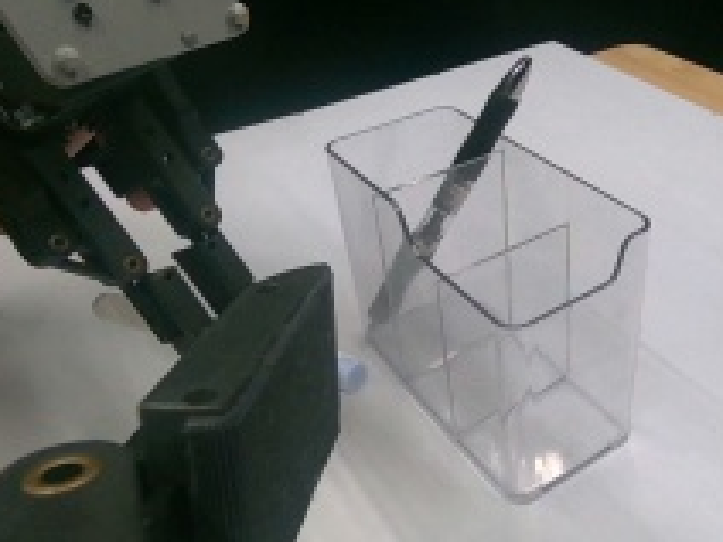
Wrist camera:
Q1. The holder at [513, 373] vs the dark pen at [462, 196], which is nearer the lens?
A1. the holder

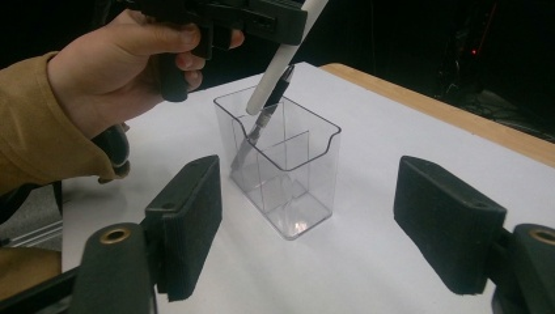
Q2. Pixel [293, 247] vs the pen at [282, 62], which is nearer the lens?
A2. the pen at [282, 62]

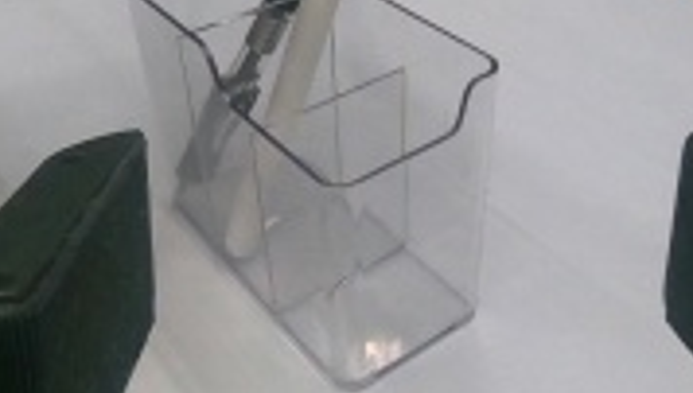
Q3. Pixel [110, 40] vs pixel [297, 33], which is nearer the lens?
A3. pixel [297, 33]

